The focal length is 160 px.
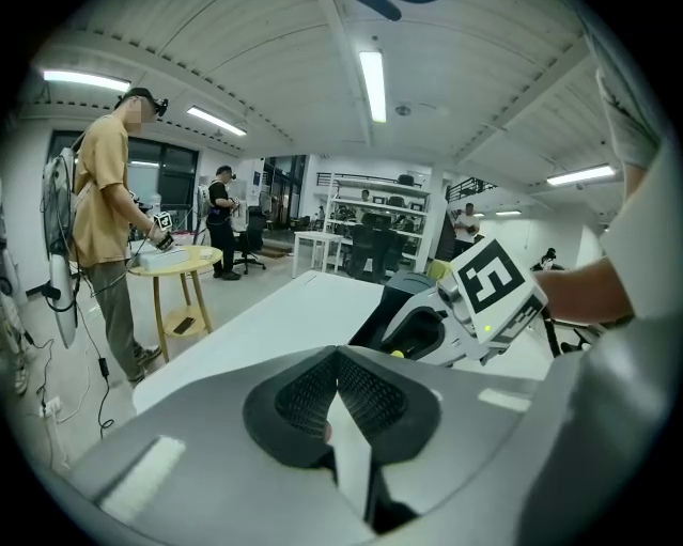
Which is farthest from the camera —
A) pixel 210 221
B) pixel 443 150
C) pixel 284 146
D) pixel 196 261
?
pixel 284 146

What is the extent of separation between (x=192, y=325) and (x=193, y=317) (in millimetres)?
84

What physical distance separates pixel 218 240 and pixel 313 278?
2.159m

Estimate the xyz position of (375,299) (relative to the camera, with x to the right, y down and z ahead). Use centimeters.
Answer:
(10.6, 8.3, 49.3)

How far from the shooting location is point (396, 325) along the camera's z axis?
219 millimetres

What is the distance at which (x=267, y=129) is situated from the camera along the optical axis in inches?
97.13

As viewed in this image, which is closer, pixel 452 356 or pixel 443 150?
pixel 452 356

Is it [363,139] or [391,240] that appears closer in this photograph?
[391,240]

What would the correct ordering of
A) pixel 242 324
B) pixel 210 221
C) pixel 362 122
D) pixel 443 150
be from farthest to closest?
pixel 443 150, pixel 362 122, pixel 210 221, pixel 242 324

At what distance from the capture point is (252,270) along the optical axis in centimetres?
264.1

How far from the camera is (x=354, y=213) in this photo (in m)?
3.365

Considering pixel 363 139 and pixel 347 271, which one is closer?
pixel 347 271

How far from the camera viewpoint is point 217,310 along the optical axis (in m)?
1.480

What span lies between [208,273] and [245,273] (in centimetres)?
62.0

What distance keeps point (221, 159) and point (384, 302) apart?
535.3 centimetres

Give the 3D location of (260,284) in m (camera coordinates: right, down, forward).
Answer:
(-1.199, 0.178, 2.231)

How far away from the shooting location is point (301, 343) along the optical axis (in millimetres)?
268

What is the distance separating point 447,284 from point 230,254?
2.634 metres

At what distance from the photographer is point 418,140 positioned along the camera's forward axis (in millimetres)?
2510

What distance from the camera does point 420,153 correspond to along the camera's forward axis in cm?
285.1

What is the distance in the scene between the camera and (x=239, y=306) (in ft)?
5.409

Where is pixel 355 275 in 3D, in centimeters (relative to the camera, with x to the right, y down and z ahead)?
(16.9, 2.6, 196.9)

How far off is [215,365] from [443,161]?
14.320 ft
